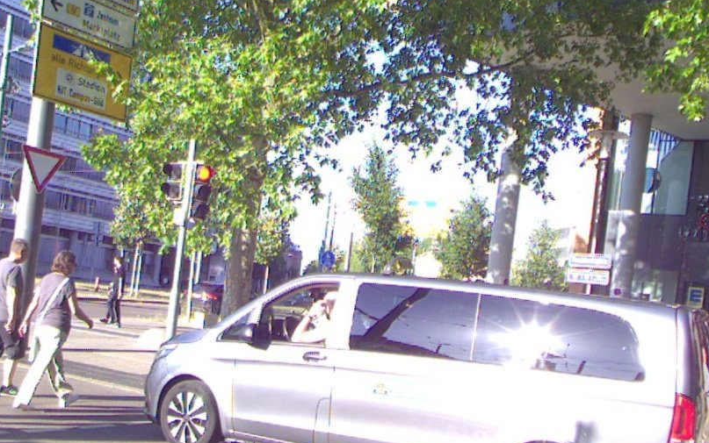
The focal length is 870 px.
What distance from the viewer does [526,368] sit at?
262 inches

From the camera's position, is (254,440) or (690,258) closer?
(254,440)

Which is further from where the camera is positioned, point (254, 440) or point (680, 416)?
point (254, 440)

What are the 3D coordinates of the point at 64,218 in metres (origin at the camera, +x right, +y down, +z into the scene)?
(-26.01, -0.22, 76.54)

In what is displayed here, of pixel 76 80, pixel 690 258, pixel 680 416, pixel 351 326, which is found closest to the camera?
pixel 680 416

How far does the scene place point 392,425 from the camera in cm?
702

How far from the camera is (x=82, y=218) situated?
78.4 meters

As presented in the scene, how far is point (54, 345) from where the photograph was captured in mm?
9230

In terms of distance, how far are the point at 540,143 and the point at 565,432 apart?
48.2ft

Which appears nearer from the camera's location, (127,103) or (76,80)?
(76,80)

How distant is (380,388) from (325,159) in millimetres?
9415

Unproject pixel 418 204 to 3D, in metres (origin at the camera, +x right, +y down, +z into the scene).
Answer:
(3.64, -0.84, 50.50)

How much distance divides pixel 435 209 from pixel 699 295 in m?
17.3

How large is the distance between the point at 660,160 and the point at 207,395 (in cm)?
3724

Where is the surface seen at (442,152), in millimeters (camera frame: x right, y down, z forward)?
(1757, -1328, 18032)

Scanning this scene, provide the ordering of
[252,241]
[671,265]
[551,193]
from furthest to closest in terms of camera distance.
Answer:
[671,265] → [551,193] → [252,241]

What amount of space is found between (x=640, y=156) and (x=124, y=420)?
3054cm

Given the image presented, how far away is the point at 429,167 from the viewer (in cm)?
1803

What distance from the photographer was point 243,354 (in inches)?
308

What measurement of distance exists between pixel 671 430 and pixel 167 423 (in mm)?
4477

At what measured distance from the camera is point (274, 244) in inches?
1974

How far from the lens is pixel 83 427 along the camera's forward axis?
867 centimetres

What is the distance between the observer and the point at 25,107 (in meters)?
72.3
